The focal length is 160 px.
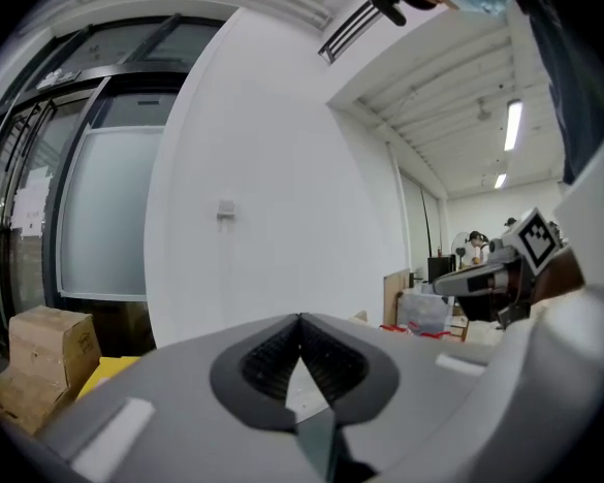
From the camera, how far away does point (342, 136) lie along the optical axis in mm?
1261

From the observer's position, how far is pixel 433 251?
2938 millimetres

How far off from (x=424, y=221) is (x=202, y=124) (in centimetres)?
377.0

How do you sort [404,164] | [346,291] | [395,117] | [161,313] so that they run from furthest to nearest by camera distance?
1. [404,164]
2. [395,117]
3. [346,291]
4. [161,313]

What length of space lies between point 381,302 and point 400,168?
2.392m

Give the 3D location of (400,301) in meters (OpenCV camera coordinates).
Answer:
(0.997, 0.611, 1.389)

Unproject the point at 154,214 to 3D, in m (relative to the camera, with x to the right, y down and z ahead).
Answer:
(-0.646, -0.121, 0.519)

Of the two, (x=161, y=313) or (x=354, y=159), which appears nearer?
(x=161, y=313)

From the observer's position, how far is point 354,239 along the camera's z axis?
3.851ft

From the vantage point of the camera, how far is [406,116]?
4.840 ft

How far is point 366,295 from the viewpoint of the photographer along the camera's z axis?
47.10 inches

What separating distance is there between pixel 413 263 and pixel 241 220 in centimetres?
262.3

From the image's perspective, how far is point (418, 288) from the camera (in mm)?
1504

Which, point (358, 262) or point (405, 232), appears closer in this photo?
point (358, 262)

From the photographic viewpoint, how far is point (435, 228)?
322.9cm

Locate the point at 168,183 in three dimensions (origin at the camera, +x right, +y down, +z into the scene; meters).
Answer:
(-0.616, -0.274, 0.561)

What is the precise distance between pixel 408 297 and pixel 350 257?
0.821 metres

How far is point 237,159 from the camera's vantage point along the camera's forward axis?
0.756 m

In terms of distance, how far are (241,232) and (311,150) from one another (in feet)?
2.572

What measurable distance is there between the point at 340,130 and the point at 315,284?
1.366 metres

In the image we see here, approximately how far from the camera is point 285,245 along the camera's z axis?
2.822 feet

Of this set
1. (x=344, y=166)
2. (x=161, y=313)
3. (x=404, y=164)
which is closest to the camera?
(x=161, y=313)

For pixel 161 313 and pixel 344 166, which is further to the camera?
pixel 344 166
